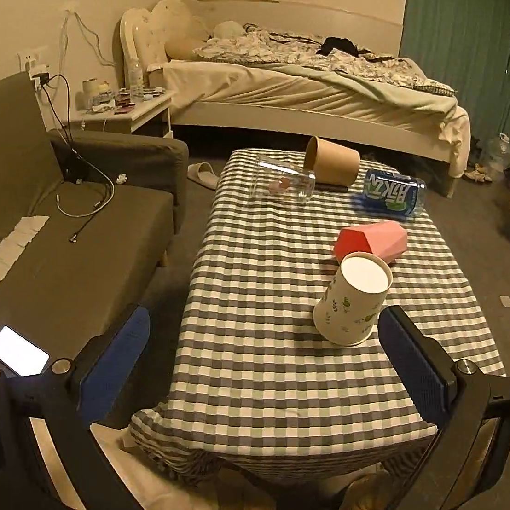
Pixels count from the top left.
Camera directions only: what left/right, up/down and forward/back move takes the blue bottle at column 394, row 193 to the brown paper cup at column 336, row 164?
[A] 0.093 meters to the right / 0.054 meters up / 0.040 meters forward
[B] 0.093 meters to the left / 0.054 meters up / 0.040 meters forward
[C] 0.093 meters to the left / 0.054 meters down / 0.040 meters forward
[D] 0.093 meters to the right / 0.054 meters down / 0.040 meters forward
B
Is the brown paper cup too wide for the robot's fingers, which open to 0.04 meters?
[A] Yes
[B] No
A
